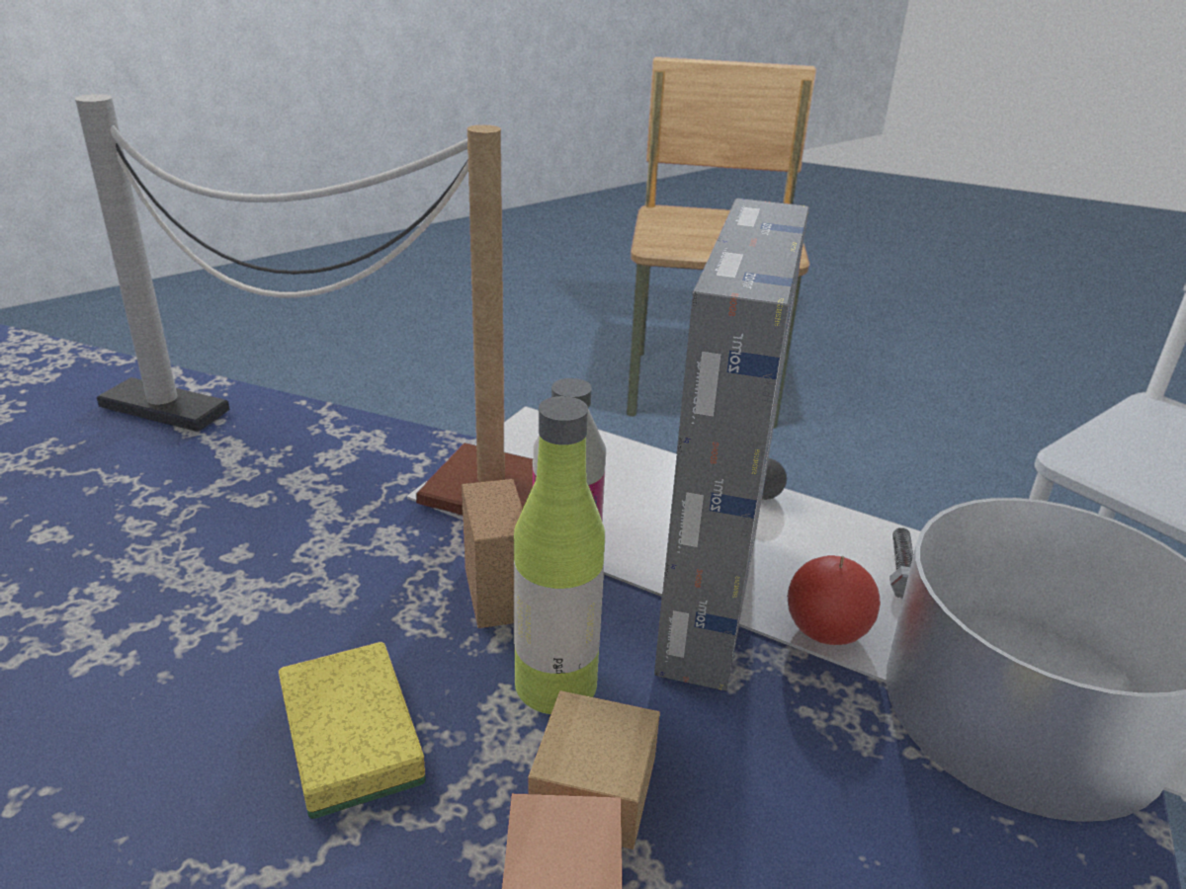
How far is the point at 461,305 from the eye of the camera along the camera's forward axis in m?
3.13

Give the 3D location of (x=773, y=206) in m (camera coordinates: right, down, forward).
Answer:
(0.131, -0.173, 0.678)

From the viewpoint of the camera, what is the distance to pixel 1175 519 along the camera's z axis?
1.40 m

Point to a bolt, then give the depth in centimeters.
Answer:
(901, 560), 79.1 centimeters

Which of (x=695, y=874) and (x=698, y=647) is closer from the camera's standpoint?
(x=695, y=874)

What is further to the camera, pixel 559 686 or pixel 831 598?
pixel 831 598

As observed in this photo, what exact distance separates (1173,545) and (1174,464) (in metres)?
0.72

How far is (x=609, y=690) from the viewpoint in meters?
0.68

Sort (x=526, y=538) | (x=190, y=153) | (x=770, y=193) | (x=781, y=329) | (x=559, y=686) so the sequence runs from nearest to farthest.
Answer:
(x=781, y=329) → (x=526, y=538) → (x=559, y=686) → (x=190, y=153) → (x=770, y=193)

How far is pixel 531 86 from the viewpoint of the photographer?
3.86 m

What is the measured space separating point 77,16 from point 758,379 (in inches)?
118.44

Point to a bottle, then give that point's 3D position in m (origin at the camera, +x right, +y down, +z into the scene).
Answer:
(558, 565), at (-0.022, 0.076, 0.589)

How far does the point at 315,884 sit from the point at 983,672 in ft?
1.37

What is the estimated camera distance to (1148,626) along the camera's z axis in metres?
0.68

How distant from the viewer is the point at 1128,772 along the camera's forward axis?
22.50 inches

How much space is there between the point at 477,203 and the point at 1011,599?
52.8 centimetres

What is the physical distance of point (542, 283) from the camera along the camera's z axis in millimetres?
3322

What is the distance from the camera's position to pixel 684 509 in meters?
0.61

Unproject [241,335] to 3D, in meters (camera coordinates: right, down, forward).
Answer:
(-1.080, -0.336, 2.867)
